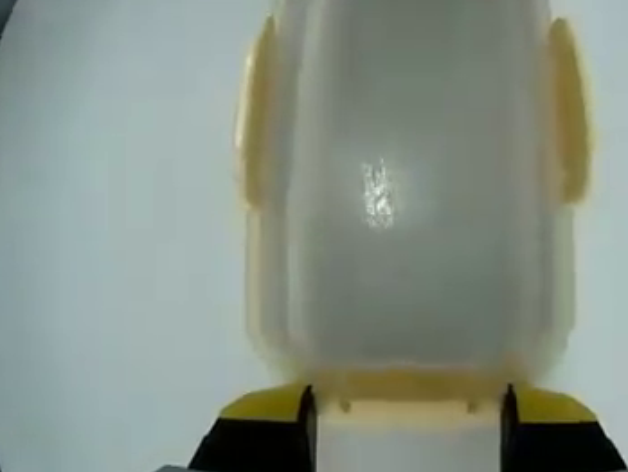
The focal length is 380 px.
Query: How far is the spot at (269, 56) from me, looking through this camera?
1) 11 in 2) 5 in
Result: 2
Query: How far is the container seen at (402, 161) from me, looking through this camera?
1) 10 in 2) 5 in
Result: 2
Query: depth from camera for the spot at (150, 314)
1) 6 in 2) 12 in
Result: 1
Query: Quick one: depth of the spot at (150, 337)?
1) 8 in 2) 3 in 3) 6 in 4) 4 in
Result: 3
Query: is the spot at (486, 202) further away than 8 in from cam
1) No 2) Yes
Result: 1
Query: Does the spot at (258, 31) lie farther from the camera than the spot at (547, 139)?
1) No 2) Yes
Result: 2
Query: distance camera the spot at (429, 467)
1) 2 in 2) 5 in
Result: 2
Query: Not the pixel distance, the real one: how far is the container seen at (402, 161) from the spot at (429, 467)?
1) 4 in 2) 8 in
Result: 1
